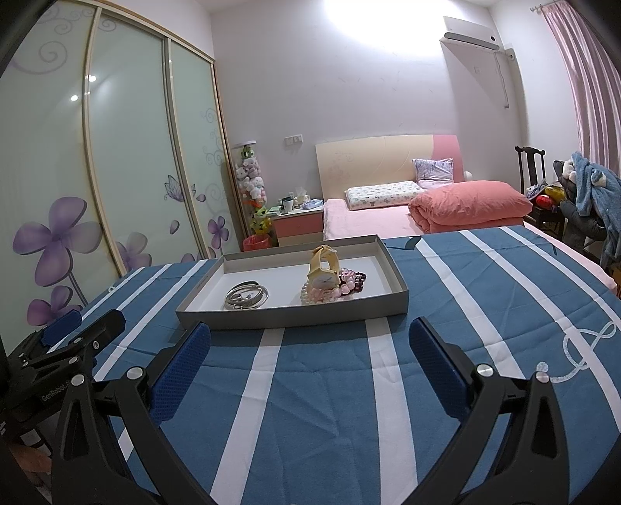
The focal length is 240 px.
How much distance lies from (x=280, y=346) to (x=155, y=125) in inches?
64.45

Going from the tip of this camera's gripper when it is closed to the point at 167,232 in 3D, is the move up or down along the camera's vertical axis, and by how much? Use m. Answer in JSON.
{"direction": "up", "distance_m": 0.165}

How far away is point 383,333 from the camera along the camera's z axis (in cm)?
26.1

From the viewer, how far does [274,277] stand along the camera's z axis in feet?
1.448

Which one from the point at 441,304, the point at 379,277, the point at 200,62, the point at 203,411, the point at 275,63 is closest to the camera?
the point at 203,411

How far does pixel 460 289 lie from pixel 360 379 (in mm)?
206

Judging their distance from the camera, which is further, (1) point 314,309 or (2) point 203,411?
(1) point 314,309

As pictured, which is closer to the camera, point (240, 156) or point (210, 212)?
point (210, 212)

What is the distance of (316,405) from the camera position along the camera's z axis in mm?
189

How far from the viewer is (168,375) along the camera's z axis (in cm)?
6.3

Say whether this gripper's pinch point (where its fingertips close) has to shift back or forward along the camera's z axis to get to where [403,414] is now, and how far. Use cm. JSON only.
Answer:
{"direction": "forward", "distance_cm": 3.1}

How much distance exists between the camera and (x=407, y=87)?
1.840m

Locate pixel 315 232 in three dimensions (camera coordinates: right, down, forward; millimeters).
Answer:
(45, -176, 2141)

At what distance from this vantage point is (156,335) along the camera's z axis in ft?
1.024

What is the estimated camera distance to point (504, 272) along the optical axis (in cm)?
30.5

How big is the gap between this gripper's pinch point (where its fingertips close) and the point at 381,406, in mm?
127

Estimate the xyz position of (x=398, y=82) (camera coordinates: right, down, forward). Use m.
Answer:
(0.881, -1.683, 1.829)

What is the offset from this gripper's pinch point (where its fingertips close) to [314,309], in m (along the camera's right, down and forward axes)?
(0.005, 0.032, 0.155)

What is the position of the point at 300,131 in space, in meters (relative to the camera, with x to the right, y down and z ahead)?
(-0.090, -1.177, 2.125)

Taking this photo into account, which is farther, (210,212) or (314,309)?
(210,212)

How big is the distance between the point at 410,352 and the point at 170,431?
0.878 ft

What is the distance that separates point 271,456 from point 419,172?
234.8cm

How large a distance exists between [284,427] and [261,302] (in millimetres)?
214

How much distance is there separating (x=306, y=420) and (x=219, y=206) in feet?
6.905

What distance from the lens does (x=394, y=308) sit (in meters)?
0.281

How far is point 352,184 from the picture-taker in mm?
2217

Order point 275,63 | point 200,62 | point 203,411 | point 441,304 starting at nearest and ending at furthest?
point 203,411 → point 441,304 → point 200,62 → point 275,63
